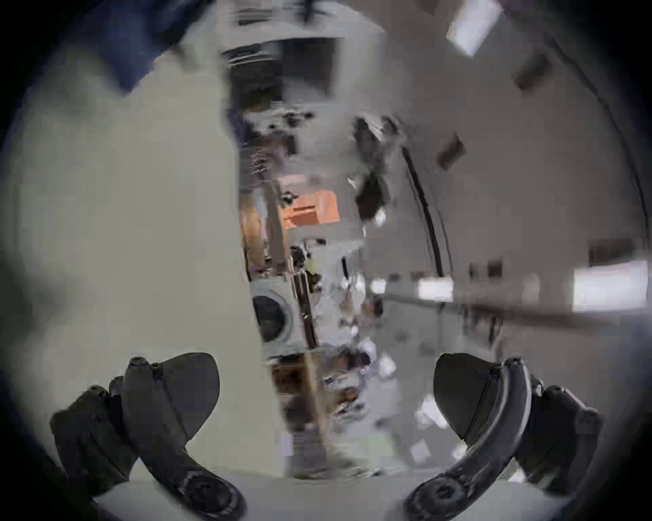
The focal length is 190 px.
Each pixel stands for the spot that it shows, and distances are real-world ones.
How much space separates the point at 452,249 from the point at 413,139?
360.2cm

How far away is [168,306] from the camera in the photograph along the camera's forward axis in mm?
263

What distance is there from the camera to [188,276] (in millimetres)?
356

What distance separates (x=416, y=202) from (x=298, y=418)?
683.5cm

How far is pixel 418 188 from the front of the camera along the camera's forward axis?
3.960 m

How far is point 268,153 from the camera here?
160.75 inches

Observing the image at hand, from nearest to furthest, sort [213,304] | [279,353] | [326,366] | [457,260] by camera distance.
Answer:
[213,304] < [279,353] < [326,366] < [457,260]

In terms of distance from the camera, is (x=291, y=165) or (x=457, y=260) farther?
(x=291, y=165)

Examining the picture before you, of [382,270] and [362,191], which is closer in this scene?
[362,191]

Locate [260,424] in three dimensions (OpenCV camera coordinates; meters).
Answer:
(-0.231, 0.576, 0.493)

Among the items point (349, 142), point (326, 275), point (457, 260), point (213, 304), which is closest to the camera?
point (213, 304)

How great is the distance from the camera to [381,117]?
16.174 feet

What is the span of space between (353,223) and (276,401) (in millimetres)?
6227

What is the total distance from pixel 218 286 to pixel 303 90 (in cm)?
565.7

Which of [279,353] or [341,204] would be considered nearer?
[279,353]

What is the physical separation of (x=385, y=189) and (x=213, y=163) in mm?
5300

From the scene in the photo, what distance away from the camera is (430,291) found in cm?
382.9

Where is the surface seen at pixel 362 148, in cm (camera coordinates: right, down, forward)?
(119.0, -369.8, 560.3)

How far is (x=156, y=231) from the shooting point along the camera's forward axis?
257 mm

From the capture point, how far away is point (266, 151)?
4012 millimetres

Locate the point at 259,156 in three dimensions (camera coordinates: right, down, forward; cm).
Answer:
(-153.3, -241.6, 387.9)

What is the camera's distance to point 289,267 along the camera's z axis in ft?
4.485

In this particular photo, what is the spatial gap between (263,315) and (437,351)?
726.7cm
